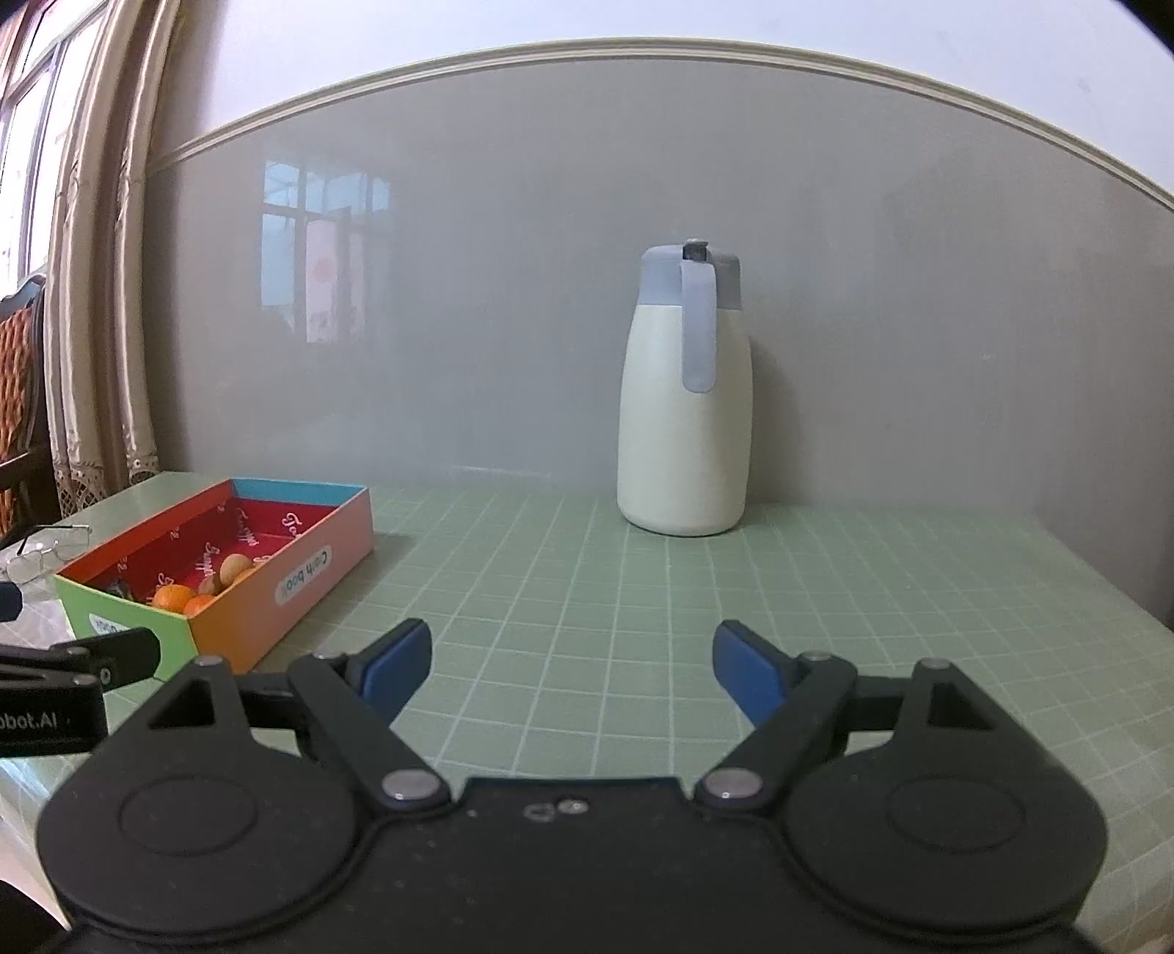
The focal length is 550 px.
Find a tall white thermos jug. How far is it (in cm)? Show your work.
Location: (658, 494)
Opposite edges: (622, 385), (751, 390)
Size in the image = √((751 - 622)² + (390 - 385)²) = 129 px
Physical size ≈ 12.3 cm
Depth = focal length · physical size / size in the image = 550 · 12.3 / 129 = 52.4 cm
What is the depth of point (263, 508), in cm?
48.4
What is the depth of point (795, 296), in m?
0.550
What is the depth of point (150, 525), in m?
0.367
